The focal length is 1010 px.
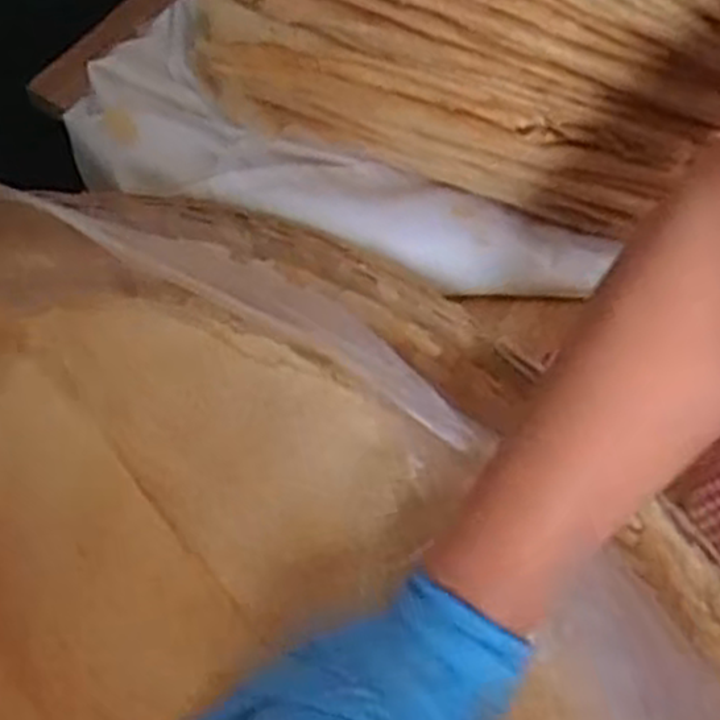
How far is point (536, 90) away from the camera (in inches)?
22.06

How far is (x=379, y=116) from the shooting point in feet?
1.893

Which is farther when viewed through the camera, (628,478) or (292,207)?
(292,207)

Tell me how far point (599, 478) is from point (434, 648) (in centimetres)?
10.1

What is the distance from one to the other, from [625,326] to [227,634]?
0.237 m

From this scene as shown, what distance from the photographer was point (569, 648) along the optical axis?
1.641ft

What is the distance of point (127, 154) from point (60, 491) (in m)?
0.215

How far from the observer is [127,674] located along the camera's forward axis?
0.486 metres

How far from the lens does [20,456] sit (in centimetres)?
51.9

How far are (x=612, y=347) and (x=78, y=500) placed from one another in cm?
27.2

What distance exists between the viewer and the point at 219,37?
0.558 metres

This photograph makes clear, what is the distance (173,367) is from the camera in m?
0.551

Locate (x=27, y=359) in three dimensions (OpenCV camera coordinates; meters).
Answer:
(-0.181, 0.000, 0.535)

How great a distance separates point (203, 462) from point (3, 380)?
0.382ft

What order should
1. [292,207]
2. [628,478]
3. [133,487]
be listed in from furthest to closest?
[292,207], [133,487], [628,478]

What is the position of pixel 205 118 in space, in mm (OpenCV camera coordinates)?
(-98, -154, 623)

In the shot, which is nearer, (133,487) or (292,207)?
(133,487)

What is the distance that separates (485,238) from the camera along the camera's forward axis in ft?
1.964

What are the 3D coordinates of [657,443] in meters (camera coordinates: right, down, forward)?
(0.122, 0.033, 0.455)

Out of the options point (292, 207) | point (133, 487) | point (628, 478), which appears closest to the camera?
point (628, 478)

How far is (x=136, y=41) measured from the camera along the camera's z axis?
642 millimetres

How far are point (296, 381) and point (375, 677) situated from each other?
16.1 centimetres
